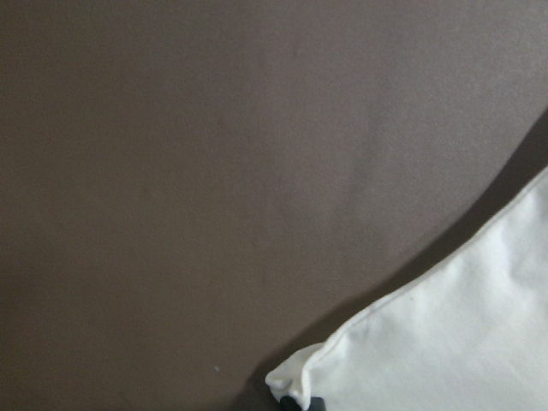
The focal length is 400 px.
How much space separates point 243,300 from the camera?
161mm

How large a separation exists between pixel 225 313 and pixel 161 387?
39 mm

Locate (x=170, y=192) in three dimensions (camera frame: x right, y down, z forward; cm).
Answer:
(-4.1, -0.6, 15.6)

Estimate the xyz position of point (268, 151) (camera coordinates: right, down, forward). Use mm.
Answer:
(-2, -23, 159)

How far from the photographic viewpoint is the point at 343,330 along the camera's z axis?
0.161 m

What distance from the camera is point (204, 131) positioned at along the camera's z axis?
15.6 centimetres

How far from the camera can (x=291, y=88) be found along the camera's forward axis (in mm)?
159

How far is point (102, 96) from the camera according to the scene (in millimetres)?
152

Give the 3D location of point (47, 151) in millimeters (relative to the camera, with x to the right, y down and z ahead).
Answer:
(-86, -22, 151)

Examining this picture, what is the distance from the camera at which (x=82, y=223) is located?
15.4 centimetres

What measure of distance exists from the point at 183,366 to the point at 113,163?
8.5 cm

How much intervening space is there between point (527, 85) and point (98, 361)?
0.209 m

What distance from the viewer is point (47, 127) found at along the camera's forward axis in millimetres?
151

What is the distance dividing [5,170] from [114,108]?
47 mm

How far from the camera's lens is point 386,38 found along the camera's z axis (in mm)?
162

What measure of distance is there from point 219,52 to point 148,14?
30mm

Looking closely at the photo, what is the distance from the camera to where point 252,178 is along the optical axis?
0.522ft

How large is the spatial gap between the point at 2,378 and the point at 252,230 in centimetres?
11.2
